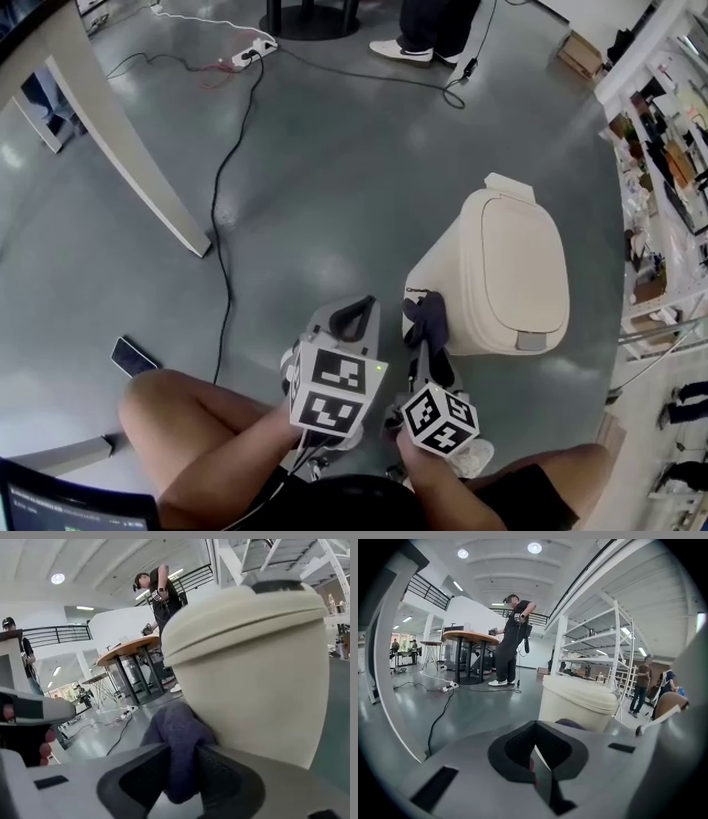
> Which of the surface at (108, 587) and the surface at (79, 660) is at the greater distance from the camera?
The surface at (108, 587)
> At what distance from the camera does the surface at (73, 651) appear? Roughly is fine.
4.1 meters
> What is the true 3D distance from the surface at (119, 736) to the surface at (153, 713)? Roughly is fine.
0.4 meters
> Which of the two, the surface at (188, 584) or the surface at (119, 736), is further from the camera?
The surface at (188, 584)
